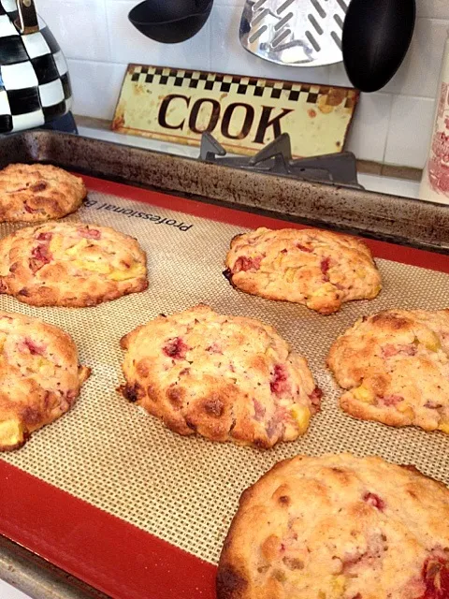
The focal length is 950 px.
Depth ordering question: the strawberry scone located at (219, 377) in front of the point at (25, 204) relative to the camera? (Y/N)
Y

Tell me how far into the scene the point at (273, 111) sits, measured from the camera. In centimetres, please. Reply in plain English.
About 59.5 cm.

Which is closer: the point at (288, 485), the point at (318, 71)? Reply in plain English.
The point at (288, 485) is nearer.

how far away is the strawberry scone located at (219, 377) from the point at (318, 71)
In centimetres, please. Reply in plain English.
It comes to 24.8 cm.

